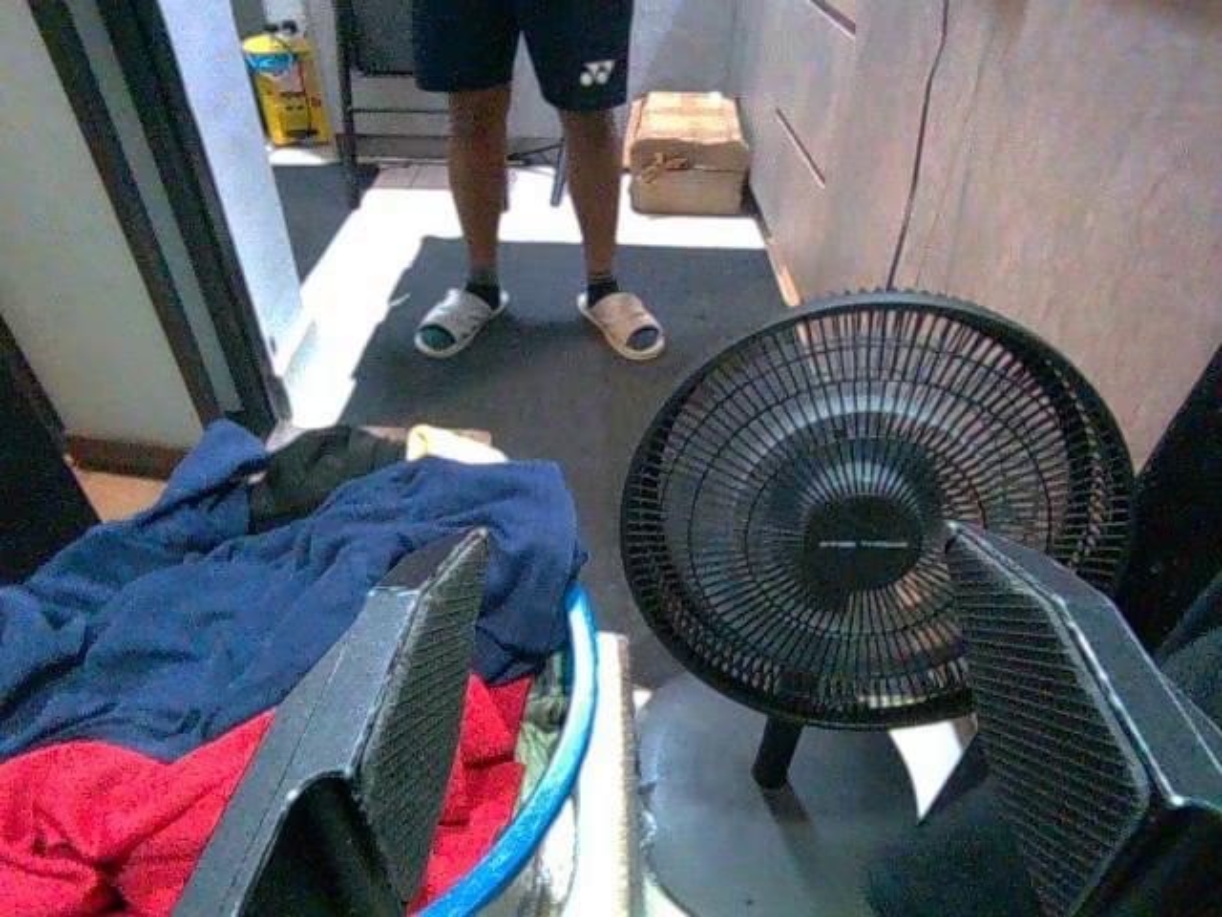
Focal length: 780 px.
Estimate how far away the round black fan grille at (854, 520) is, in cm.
52.1
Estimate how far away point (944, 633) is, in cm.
54.0
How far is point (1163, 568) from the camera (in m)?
0.486
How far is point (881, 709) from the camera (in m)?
0.564
